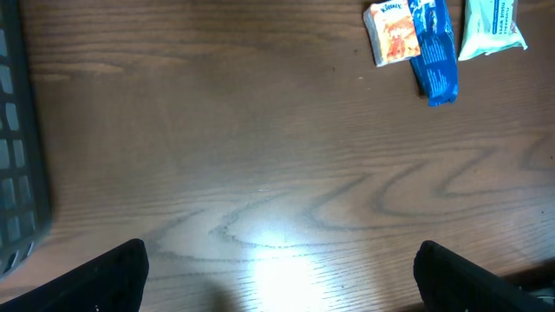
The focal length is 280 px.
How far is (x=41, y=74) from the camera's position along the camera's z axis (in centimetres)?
32.0

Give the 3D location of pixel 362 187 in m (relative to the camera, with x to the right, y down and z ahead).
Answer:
(0.110, 0.040, 0.376)

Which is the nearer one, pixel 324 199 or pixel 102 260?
pixel 102 260

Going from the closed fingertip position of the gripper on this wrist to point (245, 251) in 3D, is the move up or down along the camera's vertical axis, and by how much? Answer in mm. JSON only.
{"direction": "down", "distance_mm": 86}

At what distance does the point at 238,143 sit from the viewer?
35.2 centimetres

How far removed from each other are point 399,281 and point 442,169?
16.7cm

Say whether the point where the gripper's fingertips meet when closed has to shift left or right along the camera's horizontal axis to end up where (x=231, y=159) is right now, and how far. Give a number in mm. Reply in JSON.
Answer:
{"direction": "left", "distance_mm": 59}

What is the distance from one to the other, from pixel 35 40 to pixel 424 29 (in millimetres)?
465

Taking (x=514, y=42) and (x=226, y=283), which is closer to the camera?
(x=226, y=283)

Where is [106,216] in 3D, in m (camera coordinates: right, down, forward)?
(-0.207, 0.071, 0.335)

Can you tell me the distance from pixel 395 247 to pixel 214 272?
24.3 cm

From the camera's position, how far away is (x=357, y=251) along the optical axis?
0.378m

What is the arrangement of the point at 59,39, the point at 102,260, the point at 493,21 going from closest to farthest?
1. the point at 102,260
2. the point at 59,39
3. the point at 493,21

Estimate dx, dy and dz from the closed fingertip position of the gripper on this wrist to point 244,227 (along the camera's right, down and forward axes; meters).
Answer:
(-0.043, 0.055, 0.262)

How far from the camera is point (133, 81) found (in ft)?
1.094

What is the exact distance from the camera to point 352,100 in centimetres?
36.9

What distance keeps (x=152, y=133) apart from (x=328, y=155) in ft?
0.723

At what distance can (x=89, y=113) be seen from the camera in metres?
0.328

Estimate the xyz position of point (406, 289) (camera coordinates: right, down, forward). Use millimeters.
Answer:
(177, 185, 389)

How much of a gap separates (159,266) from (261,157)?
0.603 ft

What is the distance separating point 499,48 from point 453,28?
6.9 cm

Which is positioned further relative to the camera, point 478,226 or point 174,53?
point 478,226

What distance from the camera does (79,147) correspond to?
0.328 metres

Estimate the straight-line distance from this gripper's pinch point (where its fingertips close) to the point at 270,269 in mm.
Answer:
290

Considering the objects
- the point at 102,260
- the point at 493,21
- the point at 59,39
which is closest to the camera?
the point at 102,260

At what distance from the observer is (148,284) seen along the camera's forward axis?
13.54 inches
